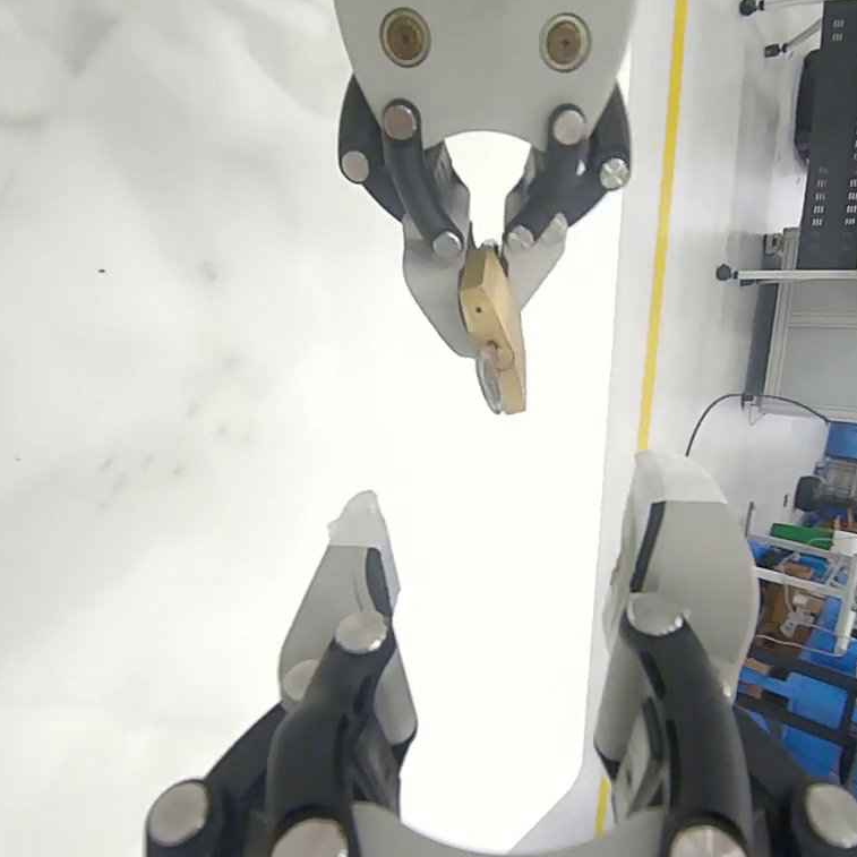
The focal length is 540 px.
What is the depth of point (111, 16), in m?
0.19
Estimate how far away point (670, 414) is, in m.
2.41
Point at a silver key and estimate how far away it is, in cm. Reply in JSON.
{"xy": [496, 386], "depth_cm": 19.0}
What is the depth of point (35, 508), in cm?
21.4
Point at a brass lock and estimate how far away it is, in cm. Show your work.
Position in the image: (488, 302)
Endpoints: (471, 248), (518, 412)
Span in the image = sqrt((518 - 471)**2 + (412 - 248)**2) = 171 px
Actual span ~ 5.7 cm
Depth = focal length * actual span / span in the image = 540 * 5.7 / 171 = 18.0 cm
